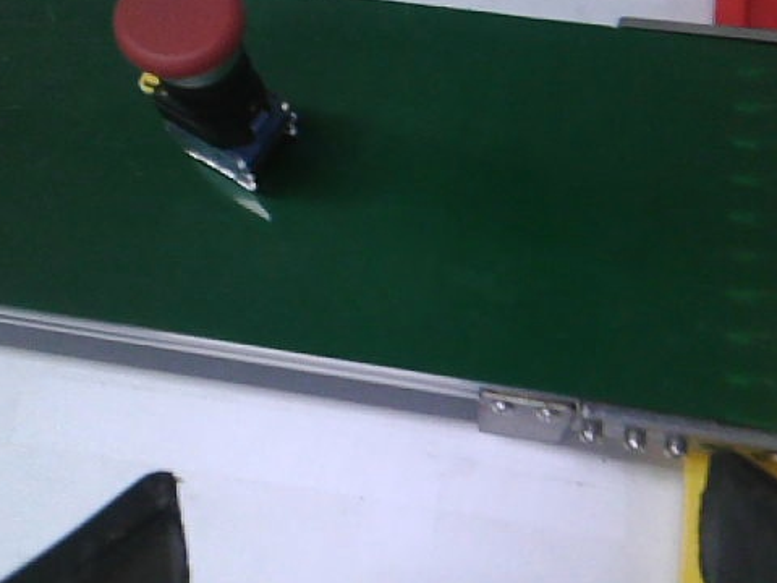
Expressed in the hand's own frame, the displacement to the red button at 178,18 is 3.0 inches left, 2.7 inches up and 5.7 inches forward.
